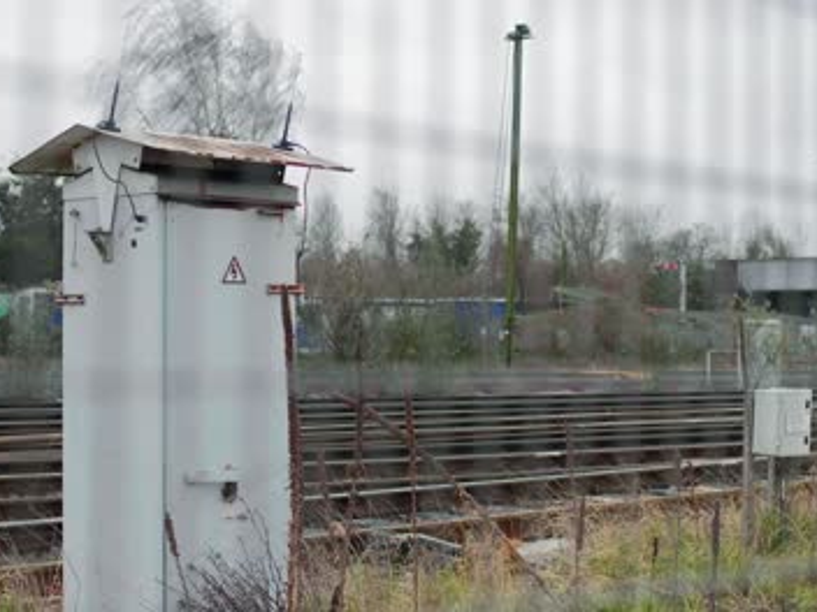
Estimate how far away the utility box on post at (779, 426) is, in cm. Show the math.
Edges: (782, 387), (782, 457)
True size ≈ 34.5 cm
Apparent size = 457 − 387 = 70 px
Focal length ≈ 1250 px
Depth = focal length × true size ÷ apparent size = 1250 × 34.5 ÷ 70 = 616.1 cm
